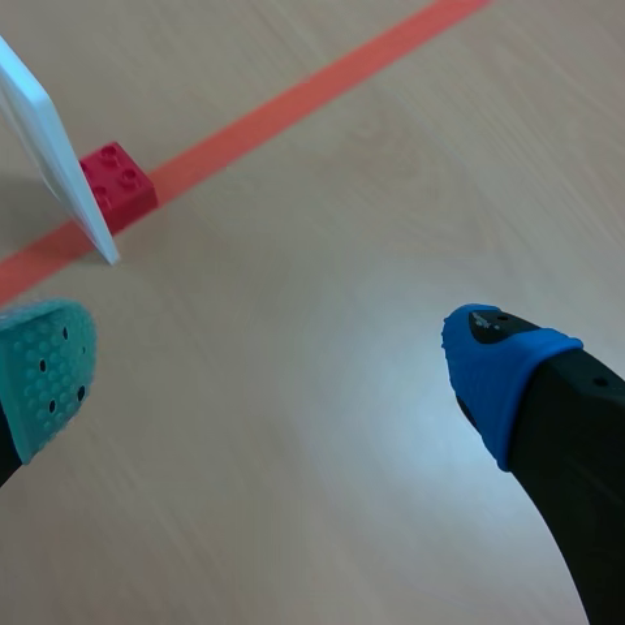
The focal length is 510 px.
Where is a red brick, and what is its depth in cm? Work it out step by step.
Location: (117, 177)
Opposite edges: (99, 149), (138, 218)
Apparent size = √((138 − 99)² + (218 − 149)²) = 79 px
Real size ≈ 3.6 cm
Distance from the camera = focal length × real size / apparent size = 510 × 3.6 / 79 = 23.2 cm
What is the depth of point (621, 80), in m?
0.30
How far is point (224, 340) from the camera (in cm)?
23.9
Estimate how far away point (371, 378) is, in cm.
24.0
